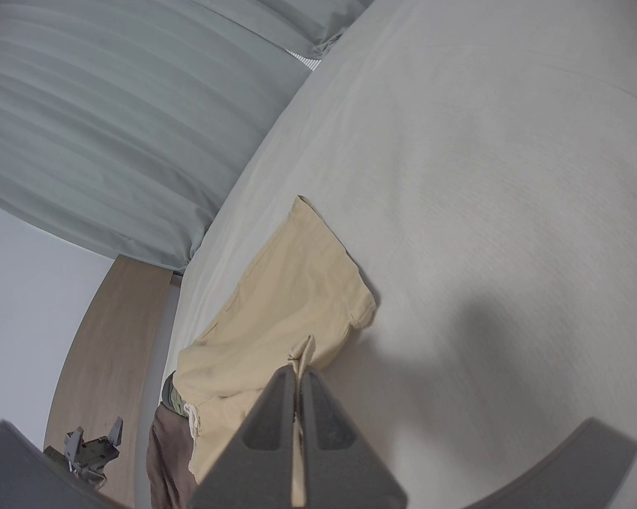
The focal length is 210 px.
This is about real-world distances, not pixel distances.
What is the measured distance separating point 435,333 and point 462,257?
49mm

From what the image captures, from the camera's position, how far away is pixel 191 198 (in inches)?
40.23

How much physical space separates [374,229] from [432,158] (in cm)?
8.1

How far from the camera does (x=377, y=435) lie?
11.6 centimetres

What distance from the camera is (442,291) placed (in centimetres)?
12.6

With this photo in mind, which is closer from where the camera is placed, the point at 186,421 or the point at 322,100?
the point at 186,421

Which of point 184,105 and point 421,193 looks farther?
point 184,105

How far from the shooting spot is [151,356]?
0.81 m

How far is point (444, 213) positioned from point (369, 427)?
15.9cm

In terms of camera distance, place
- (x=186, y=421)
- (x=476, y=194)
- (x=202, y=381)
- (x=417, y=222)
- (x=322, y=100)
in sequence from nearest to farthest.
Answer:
(x=476, y=194)
(x=417, y=222)
(x=202, y=381)
(x=186, y=421)
(x=322, y=100)

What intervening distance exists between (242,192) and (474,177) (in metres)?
0.76

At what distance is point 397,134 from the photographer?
0.21 meters

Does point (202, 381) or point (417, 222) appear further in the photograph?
point (202, 381)

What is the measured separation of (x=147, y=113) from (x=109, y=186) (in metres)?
0.46

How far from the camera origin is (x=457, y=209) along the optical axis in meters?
0.13

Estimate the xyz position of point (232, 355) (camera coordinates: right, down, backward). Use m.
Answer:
(-0.092, 0.112, -0.210)

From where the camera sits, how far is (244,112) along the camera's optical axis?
857mm

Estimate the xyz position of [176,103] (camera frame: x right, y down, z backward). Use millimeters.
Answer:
(-630, -693, -715)

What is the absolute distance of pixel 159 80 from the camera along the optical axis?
0.62m

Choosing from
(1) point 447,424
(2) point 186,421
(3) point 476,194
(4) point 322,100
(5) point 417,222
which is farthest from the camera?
(4) point 322,100

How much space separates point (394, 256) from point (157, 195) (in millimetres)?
1252

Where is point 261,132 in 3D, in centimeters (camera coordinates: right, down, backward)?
(-27.0, -60.6, -94.5)

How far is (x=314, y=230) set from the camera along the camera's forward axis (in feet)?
0.87
